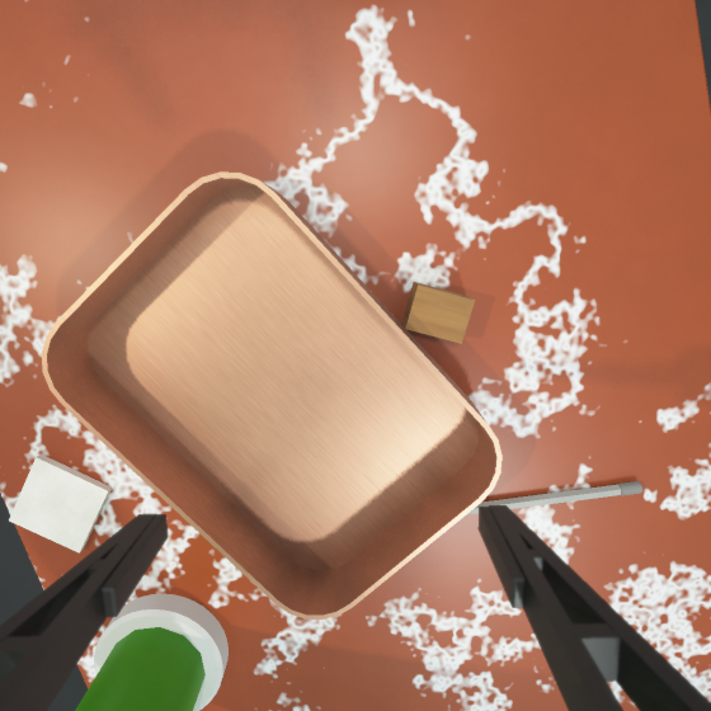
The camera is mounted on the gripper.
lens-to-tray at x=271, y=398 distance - 357 mm
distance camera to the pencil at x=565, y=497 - 365 mm
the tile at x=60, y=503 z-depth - 370 mm
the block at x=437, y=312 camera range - 321 mm
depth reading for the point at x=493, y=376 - 356 mm
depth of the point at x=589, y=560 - 382 mm
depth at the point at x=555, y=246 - 339 mm
